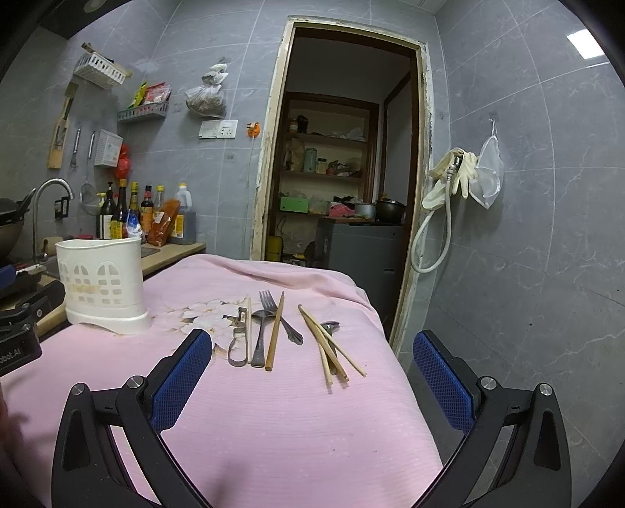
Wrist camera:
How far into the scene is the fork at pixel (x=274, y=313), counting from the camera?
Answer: Roughly 39.8 centimetres
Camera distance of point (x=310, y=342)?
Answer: Roughly 32.1 centimetres
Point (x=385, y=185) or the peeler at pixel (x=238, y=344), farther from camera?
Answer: Point (x=385, y=185)
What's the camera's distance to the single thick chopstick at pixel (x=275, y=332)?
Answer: Roughly 33.5 centimetres
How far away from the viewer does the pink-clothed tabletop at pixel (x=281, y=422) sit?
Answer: Roughly 17.9 centimetres
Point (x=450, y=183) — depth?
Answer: Roughly 80.3 centimetres
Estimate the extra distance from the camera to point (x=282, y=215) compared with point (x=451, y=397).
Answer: Roughly 217.8 centimetres
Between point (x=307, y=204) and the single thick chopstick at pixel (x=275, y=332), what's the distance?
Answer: Roughly 187.3 centimetres
